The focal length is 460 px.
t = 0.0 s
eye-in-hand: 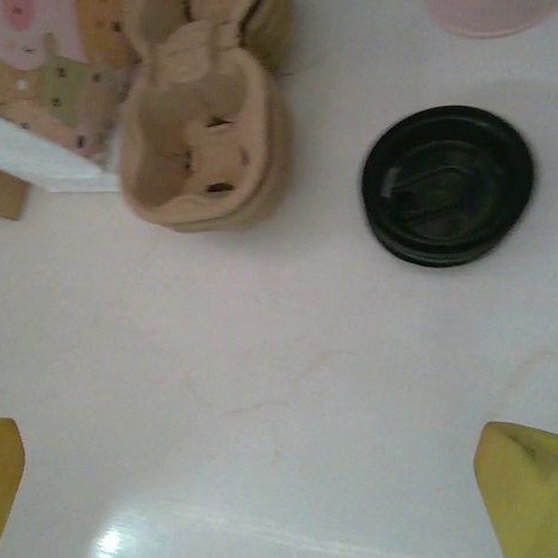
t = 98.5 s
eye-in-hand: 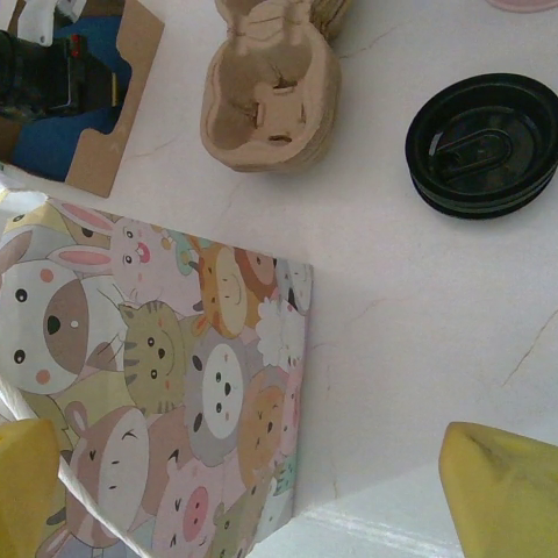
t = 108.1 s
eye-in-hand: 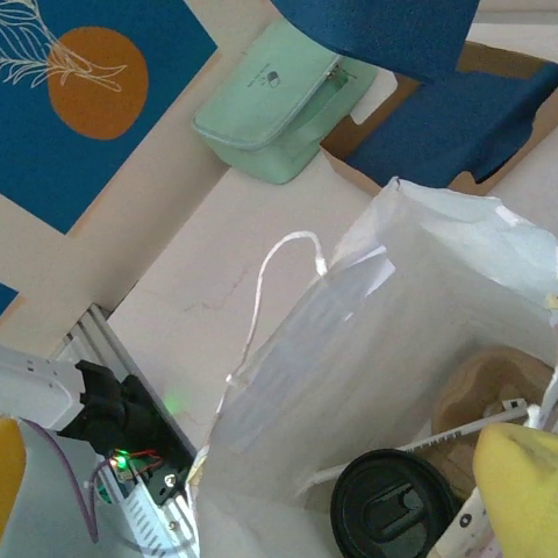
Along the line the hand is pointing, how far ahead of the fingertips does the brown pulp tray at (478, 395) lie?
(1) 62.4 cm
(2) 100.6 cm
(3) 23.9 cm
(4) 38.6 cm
3
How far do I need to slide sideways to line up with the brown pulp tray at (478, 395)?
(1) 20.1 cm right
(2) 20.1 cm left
1
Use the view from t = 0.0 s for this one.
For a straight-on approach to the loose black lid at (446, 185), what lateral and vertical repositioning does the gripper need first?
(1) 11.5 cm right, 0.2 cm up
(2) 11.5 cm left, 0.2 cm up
1
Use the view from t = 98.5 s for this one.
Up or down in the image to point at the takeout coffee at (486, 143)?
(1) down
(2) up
2
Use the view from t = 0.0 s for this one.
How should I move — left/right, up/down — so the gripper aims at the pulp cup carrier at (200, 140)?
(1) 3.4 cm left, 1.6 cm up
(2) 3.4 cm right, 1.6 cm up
1
